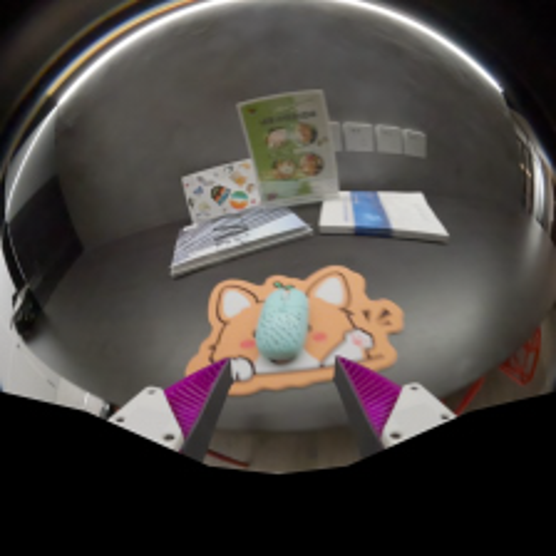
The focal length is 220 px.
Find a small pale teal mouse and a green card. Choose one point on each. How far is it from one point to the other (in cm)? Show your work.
Small pale teal mouse: pixel (281, 333), depth ≈ 22.6 cm
Green card: pixel (289, 137), depth ≈ 45.7 cm
Difference in the image plane ≈ 40.6 cm
Depth difference = 45.7 − 22.6 = 23.1 cm
Total distance = √(difference in the image plane² + depth difference²) = √(40.6² + 23.1²) = 46.7 cm
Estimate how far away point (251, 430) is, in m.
0.177
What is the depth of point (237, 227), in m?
0.509
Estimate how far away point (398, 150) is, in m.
0.511
